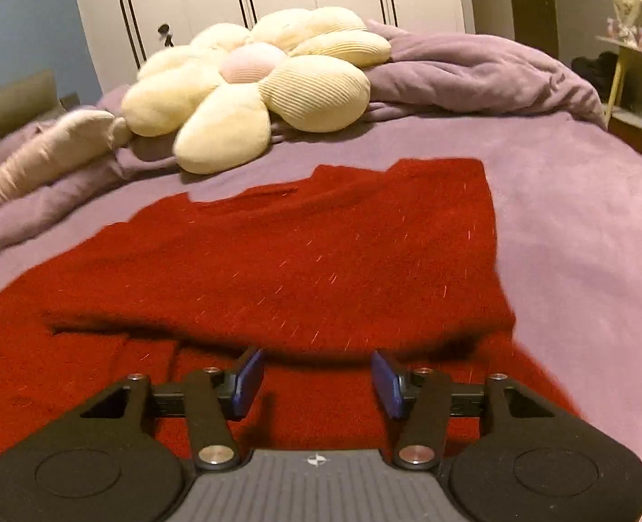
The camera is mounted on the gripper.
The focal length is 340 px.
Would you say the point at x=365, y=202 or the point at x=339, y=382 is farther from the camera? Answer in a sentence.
Between the point at x=339, y=382 and the point at x=365, y=202, the one that lies farther from the camera is the point at x=365, y=202.

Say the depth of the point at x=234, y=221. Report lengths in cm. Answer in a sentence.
The point at x=234, y=221 is at a depth of 31.1 cm.

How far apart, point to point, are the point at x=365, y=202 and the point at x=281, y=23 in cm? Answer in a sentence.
The real-world distance between the point at x=365, y=202 and the point at x=281, y=23 is approximately 61.6 cm.

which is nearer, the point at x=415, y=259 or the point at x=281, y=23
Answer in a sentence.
Looking at the point at x=415, y=259 and the point at x=281, y=23, what sits nearer the lens is the point at x=415, y=259.

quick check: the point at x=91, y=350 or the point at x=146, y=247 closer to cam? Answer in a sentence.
Of the point at x=91, y=350 and the point at x=146, y=247, the one in front from the camera's view is the point at x=91, y=350.

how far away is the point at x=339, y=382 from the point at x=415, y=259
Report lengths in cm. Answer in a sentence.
As the crow flies, the point at x=415, y=259 to the point at x=339, y=382 is 9.8 cm.

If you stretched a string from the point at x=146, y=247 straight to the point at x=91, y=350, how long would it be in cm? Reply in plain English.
Straight-line distance, the point at x=146, y=247 to the point at x=91, y=350: 13.2 cm.

